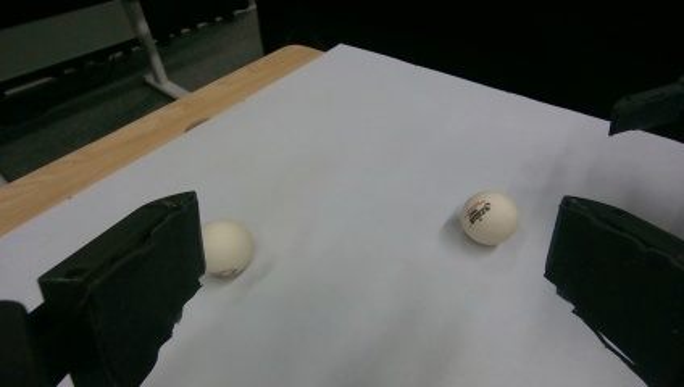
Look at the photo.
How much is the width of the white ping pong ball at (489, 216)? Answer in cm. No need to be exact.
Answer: 4 cm.
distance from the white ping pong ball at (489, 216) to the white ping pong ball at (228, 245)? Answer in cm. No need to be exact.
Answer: 18 cm.
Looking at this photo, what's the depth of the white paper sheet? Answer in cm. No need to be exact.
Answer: 33 cm.
